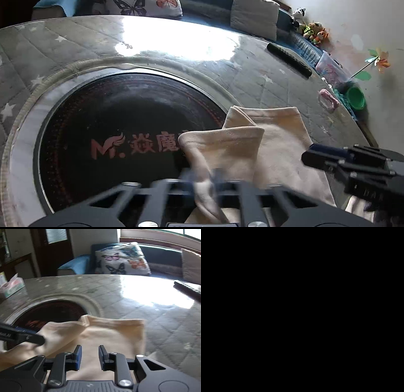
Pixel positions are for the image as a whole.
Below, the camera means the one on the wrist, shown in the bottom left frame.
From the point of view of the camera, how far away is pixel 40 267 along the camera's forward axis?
218.8cm

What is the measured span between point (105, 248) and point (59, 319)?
1446 mm

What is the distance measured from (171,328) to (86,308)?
0.704 ft

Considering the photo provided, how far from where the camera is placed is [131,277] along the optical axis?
1.531 ft

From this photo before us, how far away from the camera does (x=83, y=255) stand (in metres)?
1.711

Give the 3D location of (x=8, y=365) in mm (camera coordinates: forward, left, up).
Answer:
(156, 169, -101)

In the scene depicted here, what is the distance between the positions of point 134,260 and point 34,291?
1248mm

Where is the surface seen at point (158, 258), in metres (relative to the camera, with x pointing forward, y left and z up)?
(1.441, -0.832, 0.745)

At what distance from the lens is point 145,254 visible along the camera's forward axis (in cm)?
146.9

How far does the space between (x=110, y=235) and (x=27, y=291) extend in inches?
64.36

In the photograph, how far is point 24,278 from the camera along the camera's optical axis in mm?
2361

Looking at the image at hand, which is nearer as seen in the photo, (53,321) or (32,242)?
(53,321)

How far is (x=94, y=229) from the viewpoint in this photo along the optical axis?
1.566m

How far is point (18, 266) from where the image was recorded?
218.3 centimetres

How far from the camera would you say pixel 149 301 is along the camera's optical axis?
31.8 centimetres

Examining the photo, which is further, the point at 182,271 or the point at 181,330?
the point at 182,271

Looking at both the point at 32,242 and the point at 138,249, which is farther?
the point at 32,242
